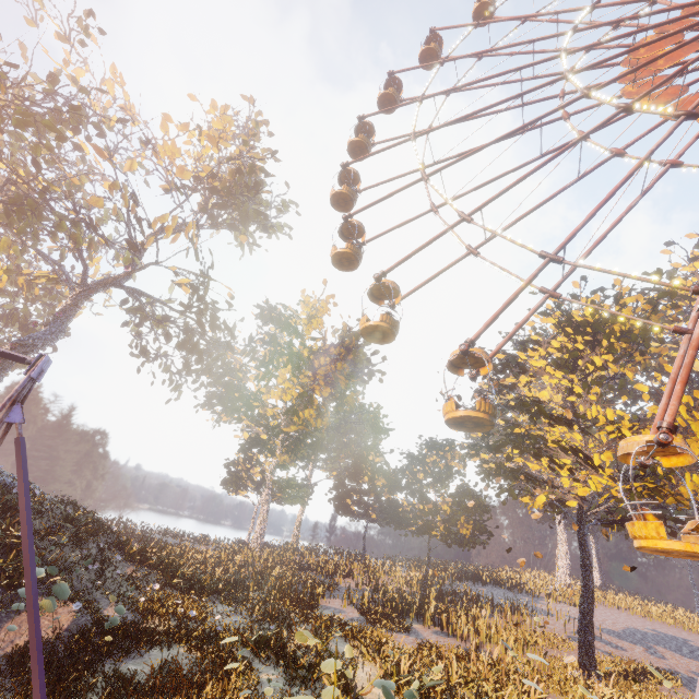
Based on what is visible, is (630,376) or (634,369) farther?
(634,369)

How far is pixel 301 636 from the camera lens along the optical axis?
10.8ft

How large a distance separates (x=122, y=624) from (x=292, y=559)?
24431 mm

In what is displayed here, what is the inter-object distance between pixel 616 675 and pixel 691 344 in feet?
61.3

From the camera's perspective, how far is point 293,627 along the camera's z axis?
15906 mm

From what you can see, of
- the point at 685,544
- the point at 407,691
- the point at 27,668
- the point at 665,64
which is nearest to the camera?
the point at 407,691

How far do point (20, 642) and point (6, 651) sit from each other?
48 centimetres

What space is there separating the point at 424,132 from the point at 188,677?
1022 inches

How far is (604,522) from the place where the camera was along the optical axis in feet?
67.3

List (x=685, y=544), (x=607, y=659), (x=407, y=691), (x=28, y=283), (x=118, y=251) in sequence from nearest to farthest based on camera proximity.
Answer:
(x=407, y=691), (x=685, y=544), (x=607, y=659), (x=118, y=251), (x=28, y=283)

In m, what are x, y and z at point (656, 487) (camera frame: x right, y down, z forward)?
(13.87, 6.23, 15.77)

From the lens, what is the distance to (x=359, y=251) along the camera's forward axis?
1853 centimetres

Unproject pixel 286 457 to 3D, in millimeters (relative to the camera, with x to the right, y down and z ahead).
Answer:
(-7289, 12486, 40562)

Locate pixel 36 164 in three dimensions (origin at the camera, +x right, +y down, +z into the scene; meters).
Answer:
(-14.88, -8.81, 16.62)

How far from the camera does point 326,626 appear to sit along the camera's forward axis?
16.8m

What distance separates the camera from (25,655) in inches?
387

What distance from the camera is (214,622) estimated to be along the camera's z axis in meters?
14.8

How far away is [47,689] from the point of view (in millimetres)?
8500

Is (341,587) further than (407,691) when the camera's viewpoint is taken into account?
Yes

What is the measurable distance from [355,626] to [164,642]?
944 centimetres

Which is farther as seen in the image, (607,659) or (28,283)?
(28,283)

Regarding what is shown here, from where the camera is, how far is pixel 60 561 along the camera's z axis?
14133mm

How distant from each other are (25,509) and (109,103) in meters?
25.1
